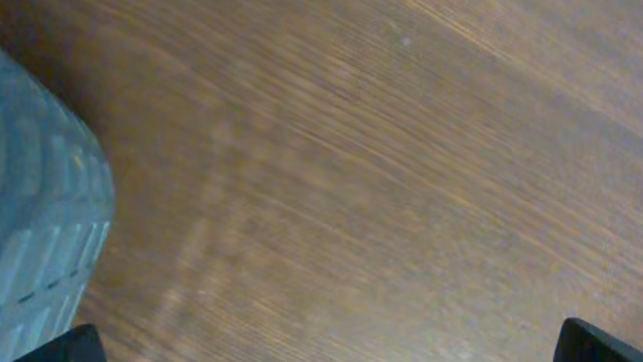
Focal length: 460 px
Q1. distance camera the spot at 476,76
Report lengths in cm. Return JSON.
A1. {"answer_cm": 29.8}

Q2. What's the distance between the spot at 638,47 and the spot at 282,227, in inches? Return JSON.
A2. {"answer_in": 10.9}

